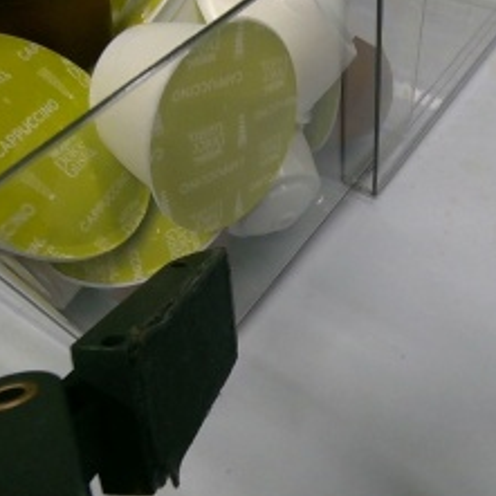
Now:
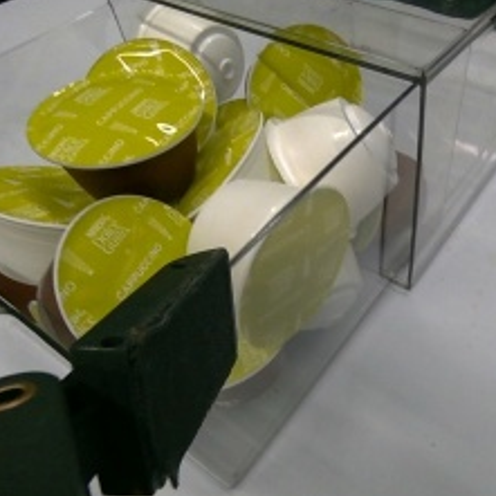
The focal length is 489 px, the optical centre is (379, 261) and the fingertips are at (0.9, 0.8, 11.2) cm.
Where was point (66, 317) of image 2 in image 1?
out of view
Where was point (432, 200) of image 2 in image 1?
[397, 106]
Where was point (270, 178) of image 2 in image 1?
[194, 22]
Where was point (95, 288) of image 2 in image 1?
out of view
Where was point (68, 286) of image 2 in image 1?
out of view
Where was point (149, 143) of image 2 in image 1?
out of view
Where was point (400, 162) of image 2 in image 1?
[358, 44]
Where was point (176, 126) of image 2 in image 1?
out of view
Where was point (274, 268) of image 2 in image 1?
[196, 119]
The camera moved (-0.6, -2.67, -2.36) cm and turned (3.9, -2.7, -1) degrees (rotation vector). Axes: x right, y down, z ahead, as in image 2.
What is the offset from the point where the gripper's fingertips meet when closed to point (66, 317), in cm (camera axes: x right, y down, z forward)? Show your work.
Same point in image 1: out of view, so can't triangulate
Depth ≈ 12.1 cm
Right of the camera = (x − centre x) × depth ÷ focal length = (66 − 379) × 12.1 ÷ 489 = -7.7 cm
Down from the camera = (y − centre y) × depth ÷ focal length = (317 − 261) × 12.1 ÷ 489 = 1.4 cm
Offset = (right, down, depth) − fingertips = (-7.7, 1.4, 12.1) − (0.9, 0.8, 11.2) = (-8.6, 0.6, 0.9) cm
If I closed now, would that point be between the fingertips? no
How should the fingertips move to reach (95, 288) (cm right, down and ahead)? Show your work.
Same point in image 1: out of view, so can't triangulate
Depth ≈ 12.8 cm
Right of the camera = (x − centre x) × depth ÷ focal length = (95 − 379) × 12.8 ÷ 489 = -7.4 cm
Down from the camera = (y − centre y) × depth ÷ focal length = (288 − 261) × 12.8 ÷ 489 = 0.7 cm
Offset = (right, down, depth) − fingertips = (-7.4, 0.7, 12.8) − (0.9, 0.8, 11.2) = (-8.3, -0.1, 1.6) cm
If I closed now, would that point be between the fingertips? no
